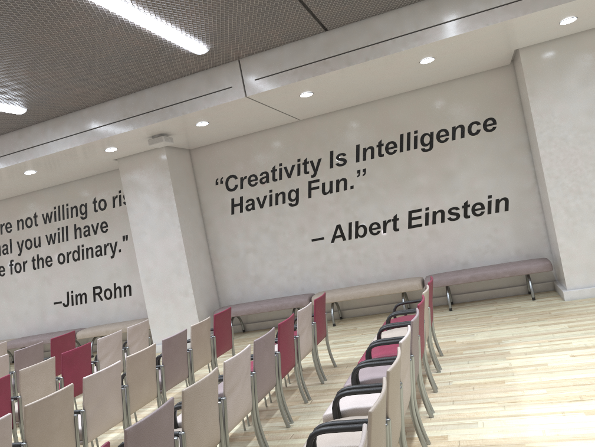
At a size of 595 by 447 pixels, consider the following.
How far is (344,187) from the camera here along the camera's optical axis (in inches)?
352

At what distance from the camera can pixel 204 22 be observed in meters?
5.50

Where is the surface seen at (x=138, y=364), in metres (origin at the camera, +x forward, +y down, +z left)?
(4.65, 1.26, 1.41)

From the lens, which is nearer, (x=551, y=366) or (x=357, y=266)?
(x=551, y=366)

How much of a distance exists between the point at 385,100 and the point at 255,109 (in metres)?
2.33

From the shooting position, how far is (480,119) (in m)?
8.20

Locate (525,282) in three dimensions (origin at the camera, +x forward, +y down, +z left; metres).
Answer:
(8.14, 0.92, -3.55)

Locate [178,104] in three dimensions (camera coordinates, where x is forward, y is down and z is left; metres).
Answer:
(7.16, -1.62, 1.62)

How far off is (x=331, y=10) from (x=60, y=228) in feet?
25.3

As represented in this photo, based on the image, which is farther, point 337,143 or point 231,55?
point 337,143

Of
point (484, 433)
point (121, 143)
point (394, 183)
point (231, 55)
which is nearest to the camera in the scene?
point (484, 433)

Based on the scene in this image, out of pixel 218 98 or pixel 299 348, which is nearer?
pixel 299 348

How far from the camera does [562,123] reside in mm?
7090

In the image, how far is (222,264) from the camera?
9744mm

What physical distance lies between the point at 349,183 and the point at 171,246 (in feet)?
10.7

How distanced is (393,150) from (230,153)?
9.65 feet

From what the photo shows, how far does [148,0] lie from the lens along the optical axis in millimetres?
4794

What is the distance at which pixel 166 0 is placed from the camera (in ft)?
16.0

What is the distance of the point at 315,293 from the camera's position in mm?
9211

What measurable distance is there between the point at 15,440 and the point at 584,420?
15.8 feet

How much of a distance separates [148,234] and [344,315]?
12.2 feet

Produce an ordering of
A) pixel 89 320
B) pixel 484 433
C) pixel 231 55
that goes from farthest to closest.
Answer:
pixel 89 320, pixel 231 55, pixel 484 433

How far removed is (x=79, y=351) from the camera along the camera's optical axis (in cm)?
564
